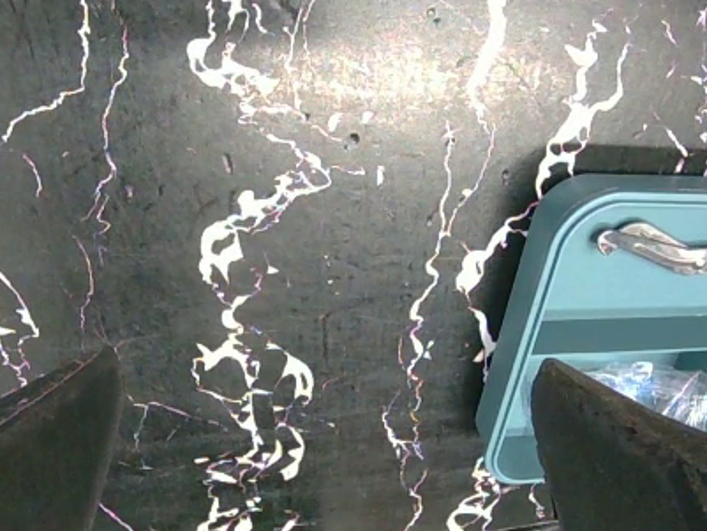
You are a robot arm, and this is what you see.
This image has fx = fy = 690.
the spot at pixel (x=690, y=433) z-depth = 101 millimetres.
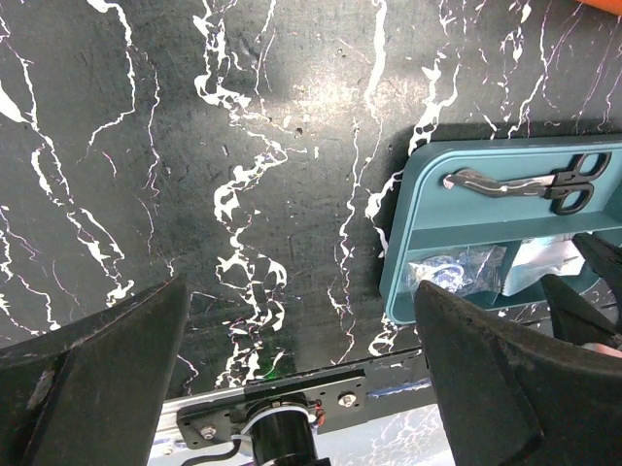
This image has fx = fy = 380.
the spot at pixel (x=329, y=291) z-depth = 322 millimetres.
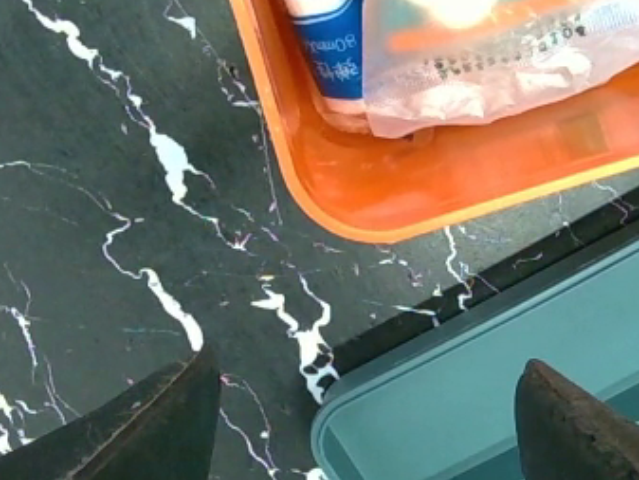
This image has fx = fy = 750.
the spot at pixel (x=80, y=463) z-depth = 89 millimetres.
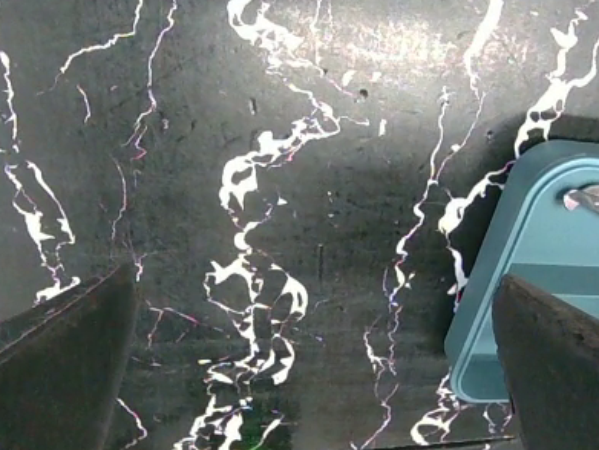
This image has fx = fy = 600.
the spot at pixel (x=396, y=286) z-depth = 317 millimetres.
